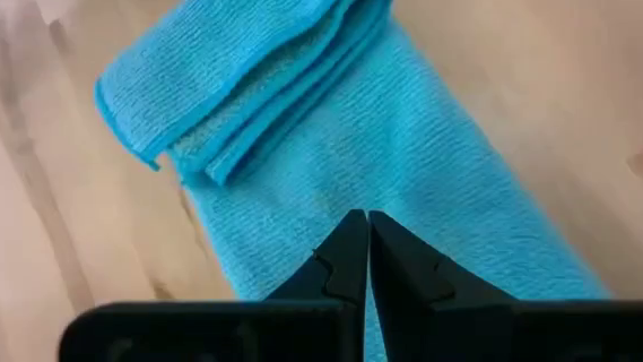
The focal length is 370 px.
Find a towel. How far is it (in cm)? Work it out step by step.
Pixel: (278, 86)
Opposite edges: (220, 260), (454, 100)
Span in the image = sqrt((454 - 220)^2 + (260 - 100)^2) = 283 px
Actual span ≈ 10.4 cm
Depth = focal length * actual span / span in the image = 370 * 10.4 / 283 = 13.6 cm
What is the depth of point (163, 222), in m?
0.157
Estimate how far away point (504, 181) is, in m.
0.117
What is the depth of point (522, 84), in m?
0.121
